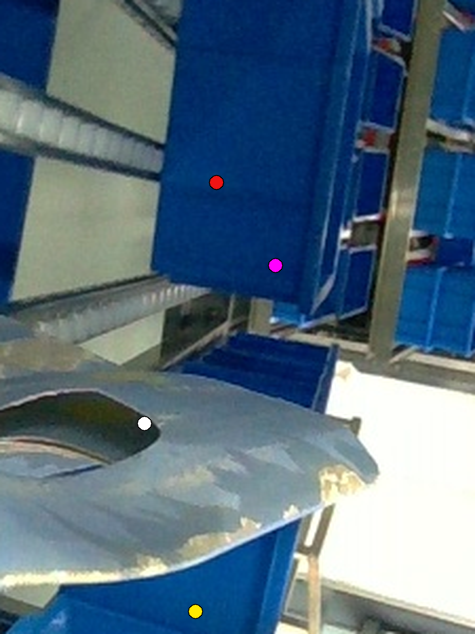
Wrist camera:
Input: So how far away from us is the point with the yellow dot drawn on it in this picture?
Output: 56.5 centimeters from the camera.
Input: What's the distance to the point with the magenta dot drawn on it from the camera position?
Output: 78.2 centimeters or so.
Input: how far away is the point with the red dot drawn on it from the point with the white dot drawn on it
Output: Around 70.4 centimeters.
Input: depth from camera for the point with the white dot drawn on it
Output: Around 9.0 centimeters.
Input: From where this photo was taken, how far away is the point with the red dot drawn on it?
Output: About 78.1 centimeters from the camera.
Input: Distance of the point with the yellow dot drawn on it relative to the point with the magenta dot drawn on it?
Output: About 33.3 centimeters.
